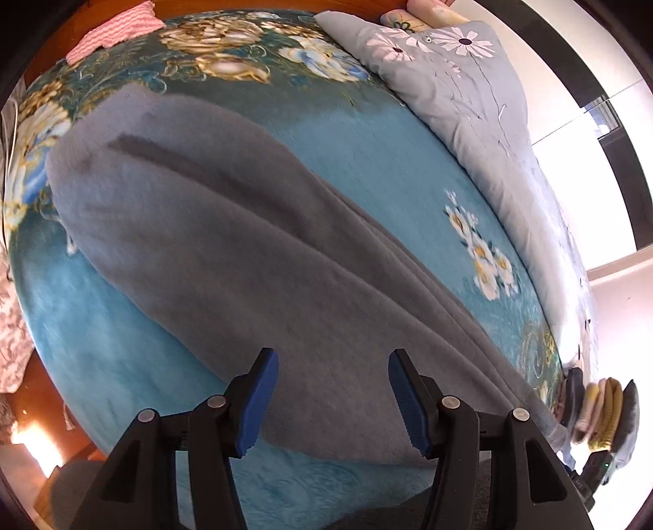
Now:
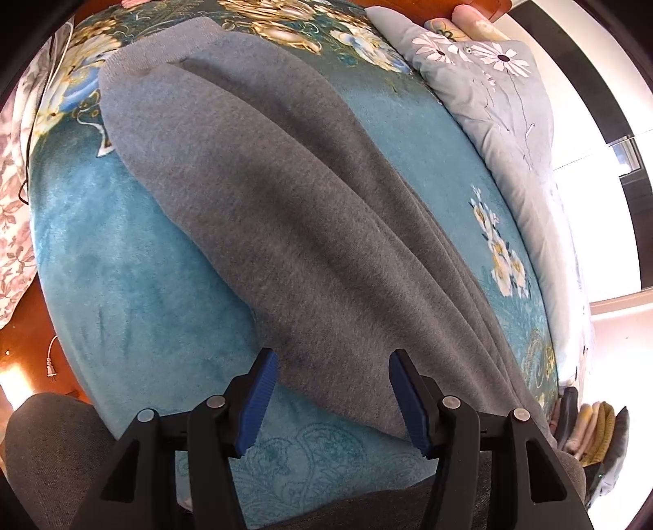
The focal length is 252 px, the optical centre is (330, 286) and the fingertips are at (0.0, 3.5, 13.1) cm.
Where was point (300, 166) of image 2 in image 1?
[255, 236]
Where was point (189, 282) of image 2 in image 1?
[175, 368]
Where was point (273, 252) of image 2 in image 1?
[241, 333]
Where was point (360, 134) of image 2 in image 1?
[311, 184]
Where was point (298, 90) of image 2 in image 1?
[237, 153]
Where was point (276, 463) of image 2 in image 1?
[280, 499]
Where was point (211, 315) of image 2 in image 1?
[201, 392]
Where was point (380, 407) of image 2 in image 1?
[367, 445]
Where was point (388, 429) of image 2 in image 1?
[377, 461]
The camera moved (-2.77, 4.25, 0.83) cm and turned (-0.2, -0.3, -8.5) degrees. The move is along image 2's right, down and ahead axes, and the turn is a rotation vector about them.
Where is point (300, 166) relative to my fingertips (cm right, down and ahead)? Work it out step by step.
Same point in image 1: (255, 236)
Lens distortion: too large to triangulate
Depth by eye ~ 14.0 cm
Right of the camera ~ -1.8 cm
Down from the camera ~ -7.3 cm
From the fingertips = (right, down, depth) - fingertips = (-1.8, -7.3, 14.0) - (0.0, 3.5, 13.1) = (-1.8, -10.8, 0.9) cm
Would closing now pinch that exact spot? no
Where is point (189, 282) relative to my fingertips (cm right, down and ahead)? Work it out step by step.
Same point in image 1: (175, 368)
Lens distortion: too large to triangulate
Depth by eye ~ 13.8 cm
Right of the camera ~ -8.8 cm
Down from the camera ~ -0.3 cm
From the fingertips = (right, down, depth) - fingertips = (-8.8, -0.3, 13.8) - (0.0, 3.5, 13.1) = (-8.8, -3.8, 0.7) cm
Would closing now pinch that exact spot? no
